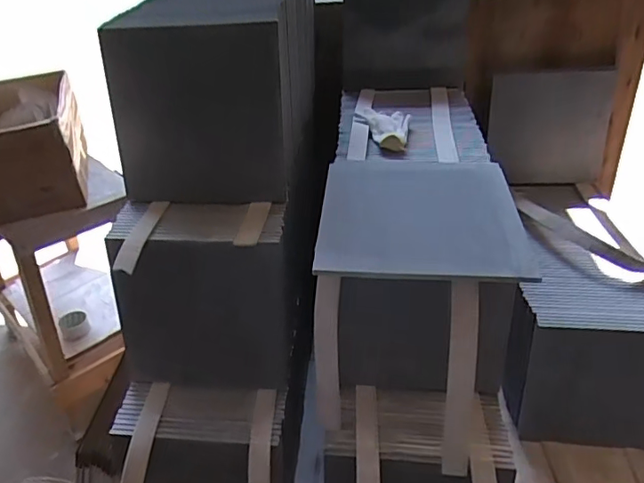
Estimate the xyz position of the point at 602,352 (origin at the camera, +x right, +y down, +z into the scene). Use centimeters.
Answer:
(59.2, 23.6, 117.6)

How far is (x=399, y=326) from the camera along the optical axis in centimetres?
95.6

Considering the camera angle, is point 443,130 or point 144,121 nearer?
point 144,121

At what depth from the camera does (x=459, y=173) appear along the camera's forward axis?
0.98 m

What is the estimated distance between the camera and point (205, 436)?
0.91 meters

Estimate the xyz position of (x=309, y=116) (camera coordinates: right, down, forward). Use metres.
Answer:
(-0.028, -0.261, 1.108)

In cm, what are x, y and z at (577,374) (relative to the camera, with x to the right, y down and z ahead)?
(55.2, 28.8, 119.9)

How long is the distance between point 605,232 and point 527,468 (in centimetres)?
65.2

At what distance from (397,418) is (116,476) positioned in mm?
560

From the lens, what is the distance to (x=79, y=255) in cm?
187.7

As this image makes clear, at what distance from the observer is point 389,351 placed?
97.5cm

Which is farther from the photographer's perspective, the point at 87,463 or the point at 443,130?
the point at 443,130

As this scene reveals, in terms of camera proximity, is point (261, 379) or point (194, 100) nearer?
point (194, 100)

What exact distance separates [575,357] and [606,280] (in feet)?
0.61

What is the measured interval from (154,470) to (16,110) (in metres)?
1.05

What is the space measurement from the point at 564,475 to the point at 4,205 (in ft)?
4.57

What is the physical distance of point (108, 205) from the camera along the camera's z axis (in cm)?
126.1

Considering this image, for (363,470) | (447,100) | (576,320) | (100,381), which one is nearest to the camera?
(363,470)

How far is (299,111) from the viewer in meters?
1.05

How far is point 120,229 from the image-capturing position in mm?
924

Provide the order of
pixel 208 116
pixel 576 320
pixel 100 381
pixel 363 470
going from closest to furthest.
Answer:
pixel 363 470 → pixel 208 116 → pixel 576 320 → pixel 100 381

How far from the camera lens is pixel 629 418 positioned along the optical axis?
1.23 metres

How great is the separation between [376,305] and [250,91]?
0.44 meters
